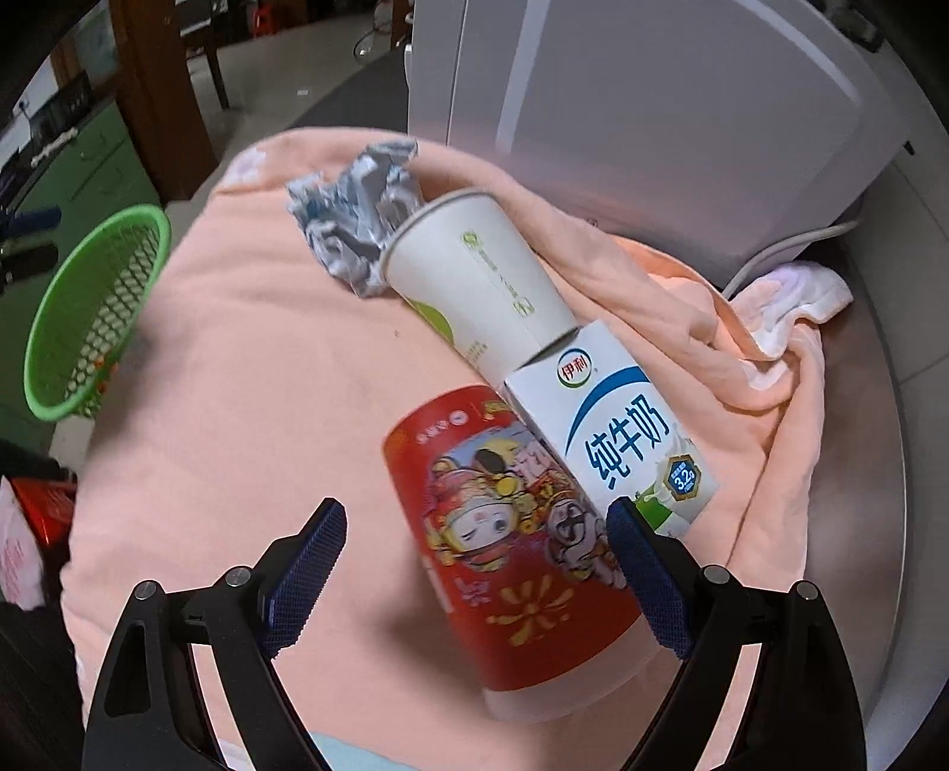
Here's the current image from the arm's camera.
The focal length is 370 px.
The direct distance between the crumpled foil at (350, 220) and the red cup at (510, 534) works out to 16.8 centimeters.
Measured from the camera, the crumpled foil at (350, 220) is 16.8 centimeters away.
The breadth of the paper cup at (475, 279) is about 5.9 centimeters.
Checking the red cup at (510, 534) against the peach blanket at (238, 368), the one with less depth is the red cup.
